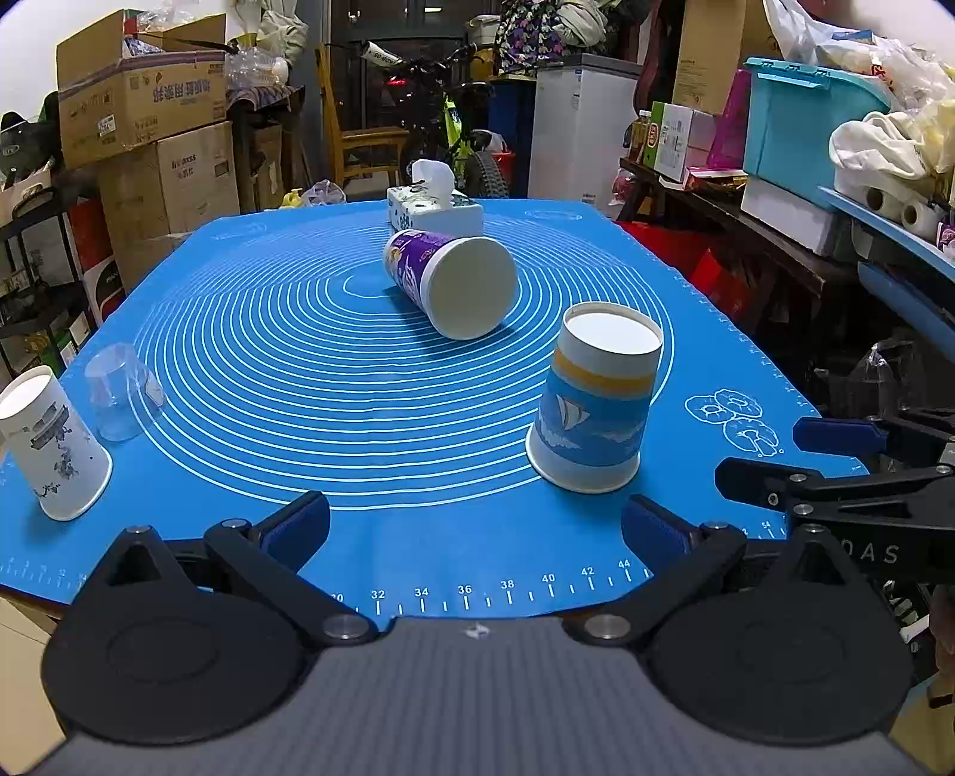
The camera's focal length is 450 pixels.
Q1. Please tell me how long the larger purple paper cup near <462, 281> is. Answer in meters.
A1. 0.10 metres

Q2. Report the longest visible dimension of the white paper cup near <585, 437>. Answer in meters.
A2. 0.10 metres

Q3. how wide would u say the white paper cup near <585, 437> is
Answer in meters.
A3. 0.05 metres

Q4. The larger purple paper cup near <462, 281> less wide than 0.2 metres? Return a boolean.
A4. true

